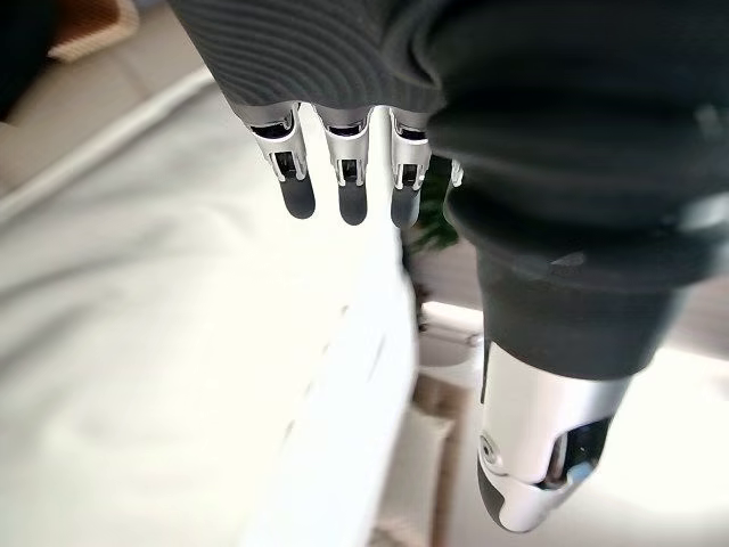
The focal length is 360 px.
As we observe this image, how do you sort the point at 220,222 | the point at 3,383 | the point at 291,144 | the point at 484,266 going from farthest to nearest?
the point at 220,222
the point at 3,383
the point at 291,144
the point at 484,266

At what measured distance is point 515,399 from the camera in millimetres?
101

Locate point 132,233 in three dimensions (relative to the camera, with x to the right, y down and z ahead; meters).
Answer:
(-0.270, -0.068, 0.401)

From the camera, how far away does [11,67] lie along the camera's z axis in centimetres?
37.3

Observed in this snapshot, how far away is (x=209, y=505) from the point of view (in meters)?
0.46

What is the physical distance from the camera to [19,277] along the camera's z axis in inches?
13.75

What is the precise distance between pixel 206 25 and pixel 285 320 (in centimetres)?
50.0

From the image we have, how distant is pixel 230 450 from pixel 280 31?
1.690 ft

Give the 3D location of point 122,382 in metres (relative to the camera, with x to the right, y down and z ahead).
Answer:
(-0.249, 0.088, 0.355)

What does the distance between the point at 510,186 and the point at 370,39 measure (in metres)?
0.04

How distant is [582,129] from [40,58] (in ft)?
1.97

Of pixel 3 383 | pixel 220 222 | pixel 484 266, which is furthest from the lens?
pixel 220 222

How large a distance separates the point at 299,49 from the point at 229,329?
420 mm

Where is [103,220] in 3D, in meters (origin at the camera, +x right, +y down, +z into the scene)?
(-0.301, -0.082, 0.397)

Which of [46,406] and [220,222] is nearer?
[46,406]

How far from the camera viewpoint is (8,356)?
0.32m

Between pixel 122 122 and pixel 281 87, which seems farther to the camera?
pixel 122 122

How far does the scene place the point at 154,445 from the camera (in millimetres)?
377

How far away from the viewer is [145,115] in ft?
1.63

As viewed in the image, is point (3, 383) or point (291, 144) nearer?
point (291, 144)

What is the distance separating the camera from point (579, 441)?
0.338 feet

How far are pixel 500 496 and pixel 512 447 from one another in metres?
0.04

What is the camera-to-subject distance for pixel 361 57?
76mm
